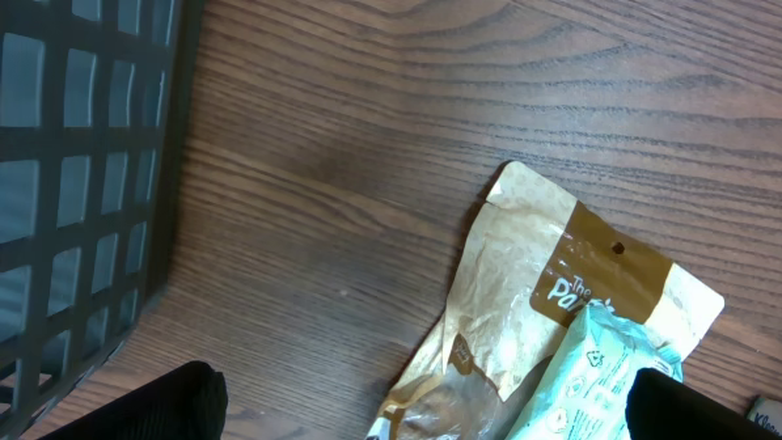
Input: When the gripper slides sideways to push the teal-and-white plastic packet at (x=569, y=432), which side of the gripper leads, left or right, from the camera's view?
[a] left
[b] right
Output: b
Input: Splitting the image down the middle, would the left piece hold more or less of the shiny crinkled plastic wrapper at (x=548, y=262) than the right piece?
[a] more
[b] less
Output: b
